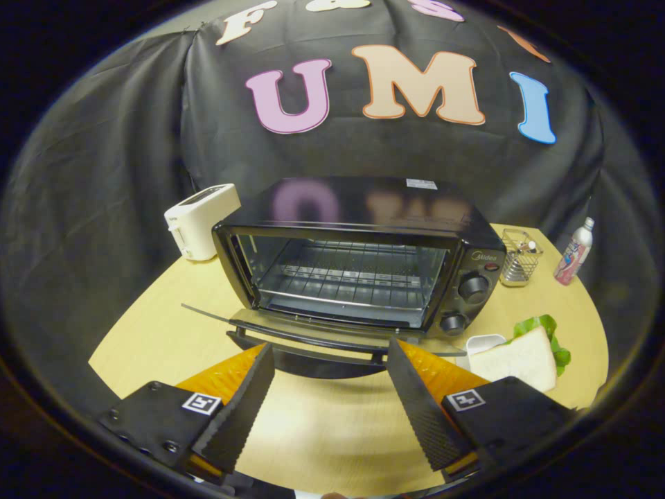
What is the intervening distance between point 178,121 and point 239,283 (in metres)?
0.848

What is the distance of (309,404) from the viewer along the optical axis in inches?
9.03

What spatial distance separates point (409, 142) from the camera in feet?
1.860

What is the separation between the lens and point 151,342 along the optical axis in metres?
0.297

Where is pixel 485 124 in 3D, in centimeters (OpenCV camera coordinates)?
(44.0, -42.6, 44.6)

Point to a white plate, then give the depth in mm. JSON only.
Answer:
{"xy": [483, 342], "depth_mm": 251}

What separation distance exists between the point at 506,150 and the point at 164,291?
3.363ft

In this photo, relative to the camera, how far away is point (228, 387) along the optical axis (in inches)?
3.03

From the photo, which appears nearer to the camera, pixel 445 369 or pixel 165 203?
pixel 445 369

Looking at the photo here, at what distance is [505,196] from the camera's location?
1.850 ft

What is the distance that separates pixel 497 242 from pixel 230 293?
0.438m

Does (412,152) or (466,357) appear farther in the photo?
(412,152)

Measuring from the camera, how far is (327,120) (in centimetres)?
58.0

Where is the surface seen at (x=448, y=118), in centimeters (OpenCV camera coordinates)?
(32.5, -43.3, 47.7)

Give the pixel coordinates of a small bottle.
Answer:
(573, 252)

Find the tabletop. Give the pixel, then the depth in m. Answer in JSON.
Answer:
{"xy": [163, 333], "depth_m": 0.317}

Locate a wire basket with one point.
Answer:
[519, 258]

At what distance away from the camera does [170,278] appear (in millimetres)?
451

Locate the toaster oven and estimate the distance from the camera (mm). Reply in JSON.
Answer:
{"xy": [357, 263], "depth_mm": 402}

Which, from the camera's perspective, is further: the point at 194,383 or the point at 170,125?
the point at 170,125

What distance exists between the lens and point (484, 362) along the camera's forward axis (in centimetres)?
21.7

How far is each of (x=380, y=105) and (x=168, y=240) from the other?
877mm
